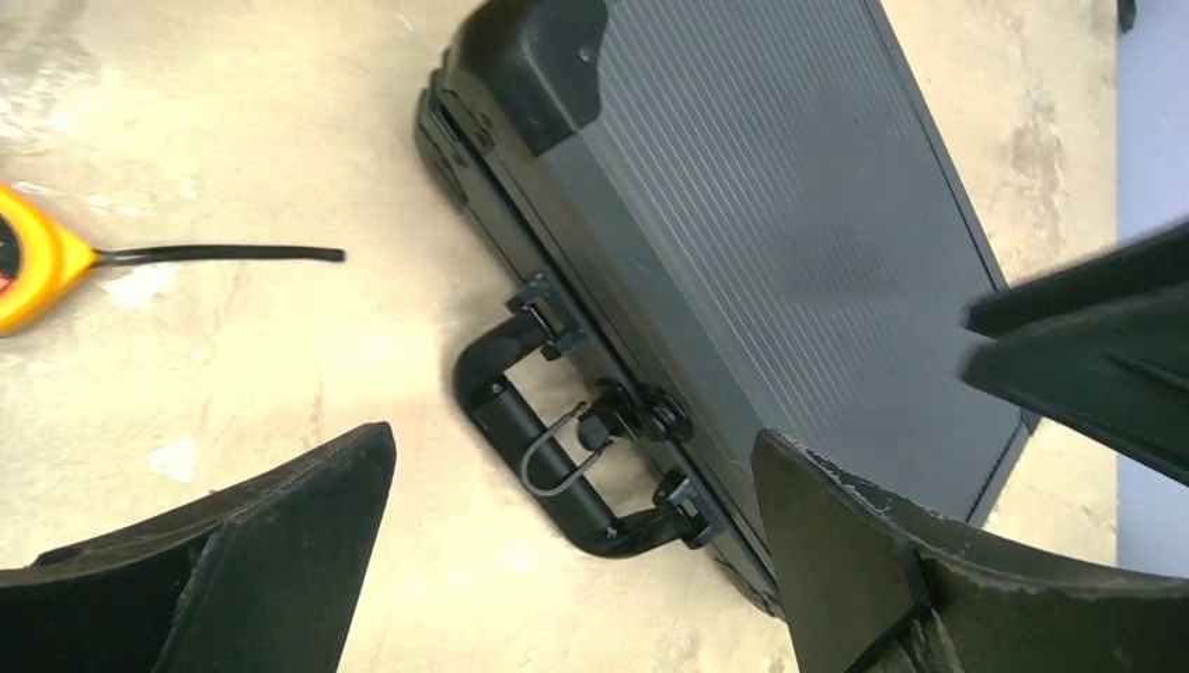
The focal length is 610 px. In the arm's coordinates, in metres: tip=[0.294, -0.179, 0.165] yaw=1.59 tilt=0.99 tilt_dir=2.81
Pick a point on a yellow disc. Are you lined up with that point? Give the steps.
Yellow disc: at (55, 258)
Spot straight below the gripper: (434, 408)
Error right in the picture ≈ -0.136 m
Error up in the picture ≈ 0.055 m
Picture right, in the arm's axes = (cos(yaw), sin(yaw)) = (cos(1.59), sin(1.59)) = (-0.019, 1.000)
Picture up, in the arm's axes = (-sin(yaw), cos(yaw)) = (-1.000, -0.019)
Move = error right × picture right + error up × picture up = -0.136 × (-0.019, 1.000) + 0.055 × (-1.000, -0.019) = (-0.052, -0.137) m
Target = tip + move = (0.294, -0.179) + (-0.052, -0.137) = (0.242, -0.316) m
Length of the move = √((-0.052)² + (-0.137)²) = 0.147 m
Lined up (within 0.02 m)? 0.147 ≥ 0.02, so no
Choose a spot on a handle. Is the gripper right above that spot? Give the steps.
Handle: at (609, 536)
Spot straight below the gripper: (434, 408)
Error right in the picture ≈ 0.084 m
Error up in the picture ≈ -0.065 m
Picture right, in the arm's axes = (cos(yaw), sin(yaw)) = (cos(1.59), sin(1.59)) = (-0.019, 1.000)
Picture up, in the arm's axes = (-sin(yaw), cos(yaw)) = (-1.000, -0.019)
Move = error right × picture right + error up × picture up = 0.084 × (-0.019, 1.000) + (-0.065) × (-1.000, -0.019) = (0.063, 0.085) m
Target = tip + move = (0.294, -0.179) + (0.063, 0.085) = (0.357, -0.094) m
Length of the move = √(0.063² + 0.085²) = 0.106 m
Lined up (within 0.02 m)? 0.106 ≥ 0.02, so no
